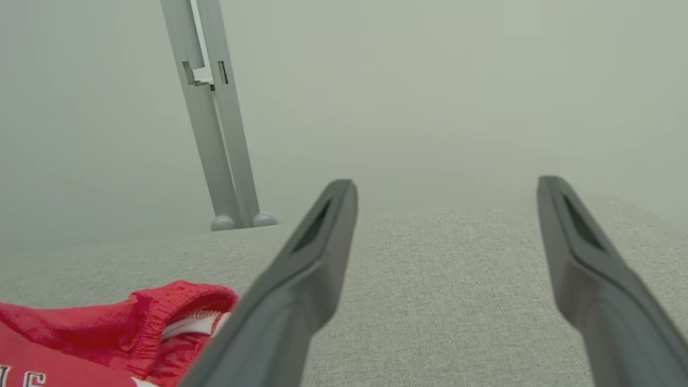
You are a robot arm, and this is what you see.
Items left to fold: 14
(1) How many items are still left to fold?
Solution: 14 items
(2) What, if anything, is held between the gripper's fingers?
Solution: Nothing
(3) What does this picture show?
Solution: Two grey gripper fingers reach over a light grey fabric-like surface, with a red garment with white lettering at the lower left and a grey metal frame against a pale wall behind.
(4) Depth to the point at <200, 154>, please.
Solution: about 0.801 metres
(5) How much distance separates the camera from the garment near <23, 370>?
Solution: about 0.256 metres
